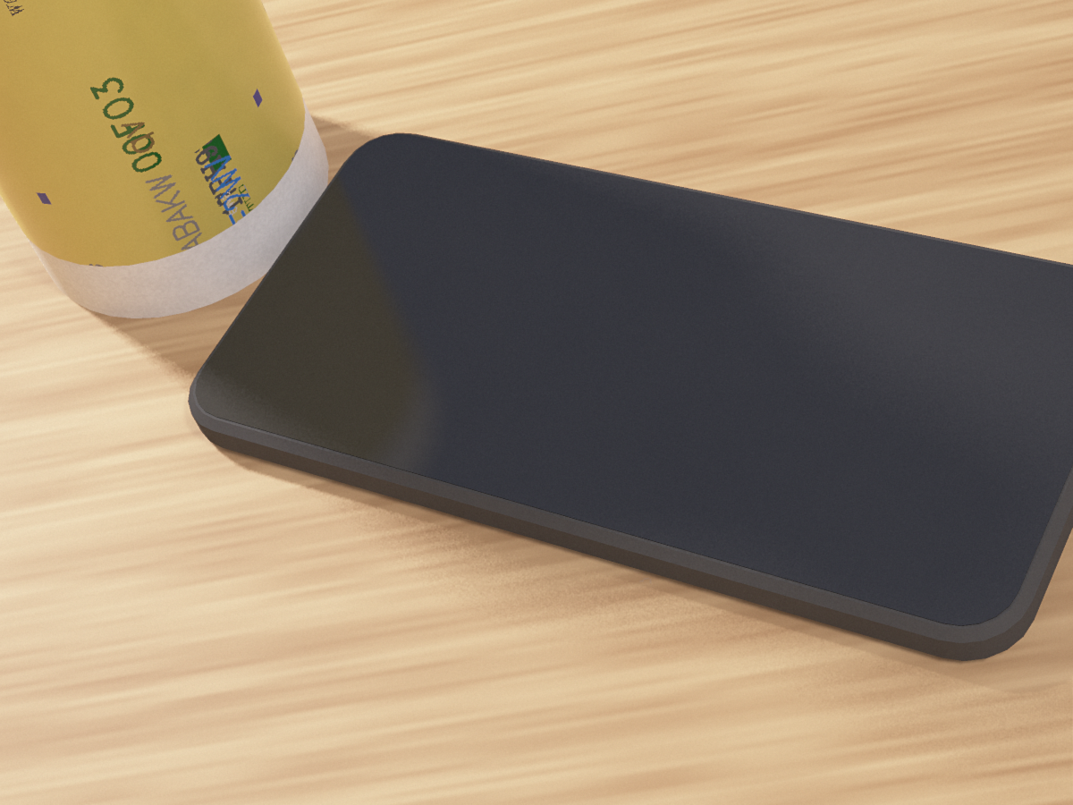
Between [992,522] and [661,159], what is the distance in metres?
0.111

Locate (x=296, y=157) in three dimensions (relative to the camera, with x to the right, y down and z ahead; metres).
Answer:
(-0.045, -0.046, 0.408)

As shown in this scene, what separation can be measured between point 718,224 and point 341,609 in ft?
0.311

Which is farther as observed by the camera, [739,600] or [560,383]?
[560,383]

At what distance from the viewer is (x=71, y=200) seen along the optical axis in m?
0.386

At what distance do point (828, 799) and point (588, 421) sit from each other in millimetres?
78

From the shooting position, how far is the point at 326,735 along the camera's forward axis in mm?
341

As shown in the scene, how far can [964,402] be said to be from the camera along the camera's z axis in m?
0.342

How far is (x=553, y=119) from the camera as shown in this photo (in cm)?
41.9

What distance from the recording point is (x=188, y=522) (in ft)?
1.234

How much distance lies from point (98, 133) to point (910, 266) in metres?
0.142

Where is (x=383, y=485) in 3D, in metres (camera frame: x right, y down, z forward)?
(-0.026, 0.014, 0.365)

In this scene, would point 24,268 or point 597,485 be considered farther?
point 24,268

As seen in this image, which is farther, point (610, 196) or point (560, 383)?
point (610, 196)

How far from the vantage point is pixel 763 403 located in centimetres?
35.2

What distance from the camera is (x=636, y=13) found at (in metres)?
0.432

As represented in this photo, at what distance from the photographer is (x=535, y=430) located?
360 millimetres

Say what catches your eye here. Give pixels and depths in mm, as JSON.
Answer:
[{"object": "phone", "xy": [673, 385], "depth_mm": 359}]
